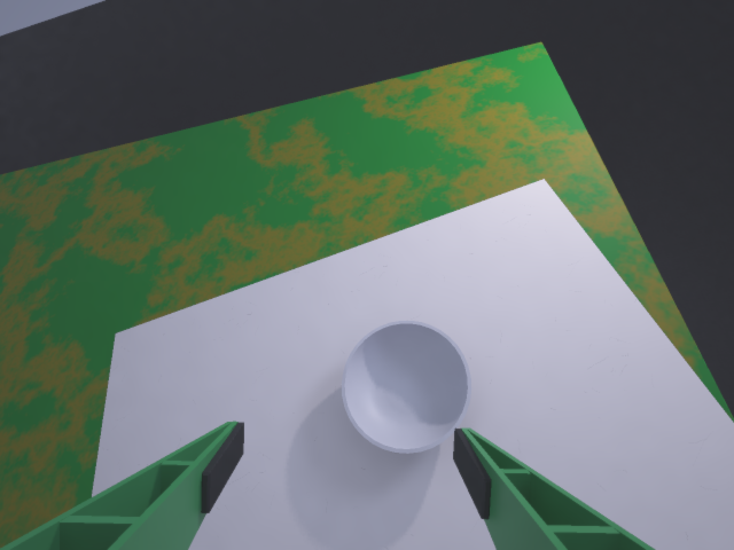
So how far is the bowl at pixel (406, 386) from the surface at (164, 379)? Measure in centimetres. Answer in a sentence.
The direct distance between the bowl at pixel (406, 386) and the surface at (164, 379) works out to 26.7 cm.
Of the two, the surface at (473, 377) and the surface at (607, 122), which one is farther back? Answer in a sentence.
Of the surface at (473, 377) and the surface at (607, 122), the one with the larger depth is the surface at (607, 122).
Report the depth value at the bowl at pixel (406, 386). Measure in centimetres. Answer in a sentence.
Measured from the camera, the bowl at pixel (406, 386) is 32.5 cm away.
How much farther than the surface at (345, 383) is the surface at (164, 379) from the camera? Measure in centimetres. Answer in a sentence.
Depth-wise, the surface at (164, 379) exceeds the surface at (345, 383) by 8.1 cm.
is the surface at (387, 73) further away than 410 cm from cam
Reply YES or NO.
NO
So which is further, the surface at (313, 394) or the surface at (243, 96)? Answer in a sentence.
As for the surface at (313, 394) and the surface at (243, 96), the farther away is the surface at (243, 96).
